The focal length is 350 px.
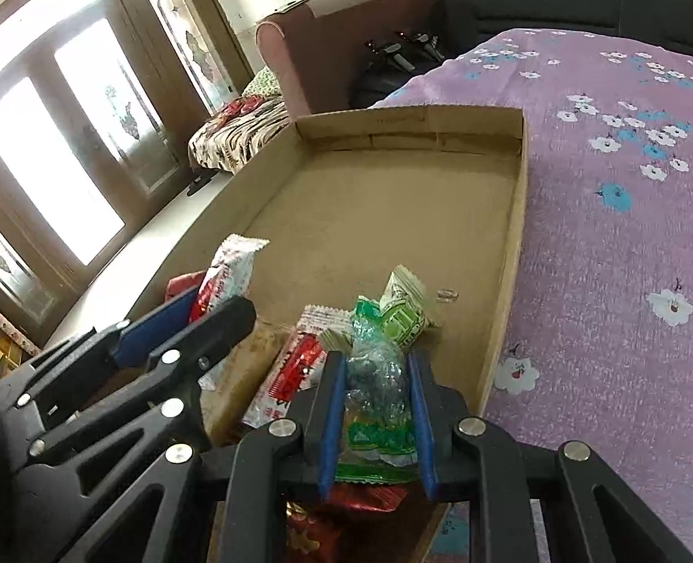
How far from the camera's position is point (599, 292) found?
0.137m

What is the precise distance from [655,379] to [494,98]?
0.970 ft

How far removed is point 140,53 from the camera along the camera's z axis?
197.5cm

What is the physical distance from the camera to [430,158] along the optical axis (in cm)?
24.6

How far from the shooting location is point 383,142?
0.269 meters

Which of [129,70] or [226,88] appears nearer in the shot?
[129,70]

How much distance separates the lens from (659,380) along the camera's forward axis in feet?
0.322

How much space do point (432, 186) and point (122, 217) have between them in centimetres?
292.3

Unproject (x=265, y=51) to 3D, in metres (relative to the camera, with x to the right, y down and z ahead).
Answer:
(-0.332, -0.869, 1.073)

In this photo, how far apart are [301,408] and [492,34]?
5.239ft

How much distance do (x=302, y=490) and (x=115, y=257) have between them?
119.72 inches

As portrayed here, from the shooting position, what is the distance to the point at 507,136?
0.690 feet

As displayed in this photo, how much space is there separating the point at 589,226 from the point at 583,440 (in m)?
0.124

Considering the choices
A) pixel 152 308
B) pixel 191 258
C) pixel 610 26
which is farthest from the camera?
pixel 610 26

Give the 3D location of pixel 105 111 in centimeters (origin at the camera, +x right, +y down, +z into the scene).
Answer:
(-196.3, -131.4, 199.1)

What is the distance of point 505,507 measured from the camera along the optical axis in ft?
0.159

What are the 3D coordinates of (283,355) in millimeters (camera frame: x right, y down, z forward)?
(-31, 36, 164)

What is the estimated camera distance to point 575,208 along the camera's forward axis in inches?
6.87

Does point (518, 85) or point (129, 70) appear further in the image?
point (129, 70)

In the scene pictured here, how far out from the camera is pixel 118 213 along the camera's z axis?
2.341 meters

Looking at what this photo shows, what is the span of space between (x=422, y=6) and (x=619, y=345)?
175.0cm

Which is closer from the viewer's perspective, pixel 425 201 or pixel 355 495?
pixel 355 495

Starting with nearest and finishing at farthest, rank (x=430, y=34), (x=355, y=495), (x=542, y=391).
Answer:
(x=355, y=495), (x=542, y=391), (x=430, y=34)
